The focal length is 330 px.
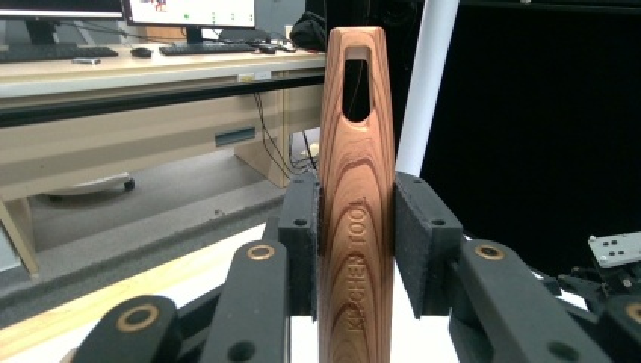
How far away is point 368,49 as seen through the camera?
0.097 m

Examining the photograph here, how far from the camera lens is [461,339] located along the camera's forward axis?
0.224ft

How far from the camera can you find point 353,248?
0.309ft

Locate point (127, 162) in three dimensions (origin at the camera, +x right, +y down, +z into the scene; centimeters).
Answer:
(-75.9, -7.6, 128.4)

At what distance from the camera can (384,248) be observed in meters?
0.096

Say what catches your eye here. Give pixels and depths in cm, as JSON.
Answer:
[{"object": "wooden handle", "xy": [357, 197], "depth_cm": 9.4}, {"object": "white pole", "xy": [422, 83], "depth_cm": 24.5}]

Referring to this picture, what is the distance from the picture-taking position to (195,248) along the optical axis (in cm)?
137.3

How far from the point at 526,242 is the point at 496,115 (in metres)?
0.465

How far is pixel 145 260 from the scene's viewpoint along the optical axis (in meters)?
1.295

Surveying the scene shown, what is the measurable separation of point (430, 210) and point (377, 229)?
18 millimetres

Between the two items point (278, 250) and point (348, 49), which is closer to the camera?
point (278, 250)

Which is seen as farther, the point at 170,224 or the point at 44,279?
the point at 170,224

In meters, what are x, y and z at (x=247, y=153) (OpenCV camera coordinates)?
(-0.442, -0.170, 1.973)

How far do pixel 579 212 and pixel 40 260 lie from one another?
1919mm

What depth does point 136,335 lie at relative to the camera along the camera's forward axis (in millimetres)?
52

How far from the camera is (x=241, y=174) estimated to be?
1920mm

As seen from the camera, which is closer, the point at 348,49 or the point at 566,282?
the point at 348,49

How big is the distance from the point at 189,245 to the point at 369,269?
1.434 m
